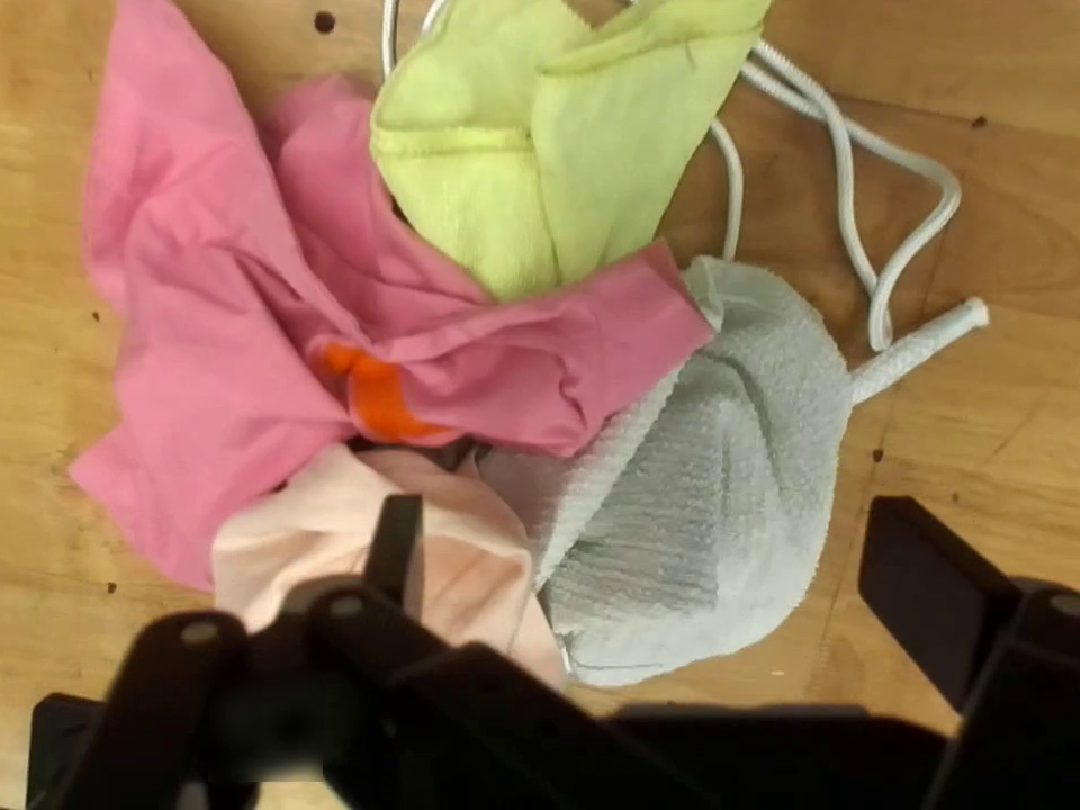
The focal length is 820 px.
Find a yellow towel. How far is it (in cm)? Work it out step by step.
Pixel: (464, 168)
Edges: (370, 150), (695, 150)
Apparent span = 695 - 370 = 325 px
Actual span: about 12.9 cm
Distance from the camera = focal length * actual span / apparent span = 820 * 12.9 / 325 = 32.5 cm
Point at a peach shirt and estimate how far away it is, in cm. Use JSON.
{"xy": [477, 561], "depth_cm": 27.7}
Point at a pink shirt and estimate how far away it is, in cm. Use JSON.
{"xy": [196, 359], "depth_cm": 32.2}
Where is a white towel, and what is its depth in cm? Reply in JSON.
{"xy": [723, 483], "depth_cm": 30.9}
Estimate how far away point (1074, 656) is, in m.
0.10
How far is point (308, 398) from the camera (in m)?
0.31
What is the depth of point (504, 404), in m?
0.29
